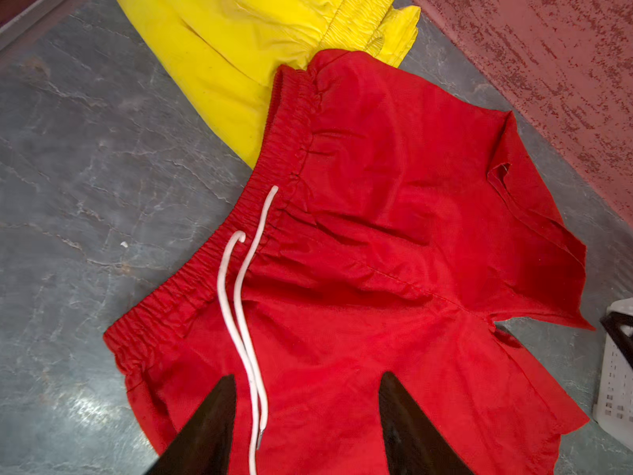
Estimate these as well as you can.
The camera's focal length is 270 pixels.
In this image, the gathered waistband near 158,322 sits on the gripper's left.
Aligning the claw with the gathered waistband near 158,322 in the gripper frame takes 12.1 centimeters to the left and 7.1 centimeters down.
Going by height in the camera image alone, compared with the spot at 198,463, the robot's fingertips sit higher.
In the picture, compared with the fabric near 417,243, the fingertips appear lower.
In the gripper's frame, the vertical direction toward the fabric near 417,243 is down.
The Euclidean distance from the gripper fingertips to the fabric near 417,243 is 25.2 centimeters.
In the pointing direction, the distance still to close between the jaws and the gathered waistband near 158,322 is 10.8 centimeters.
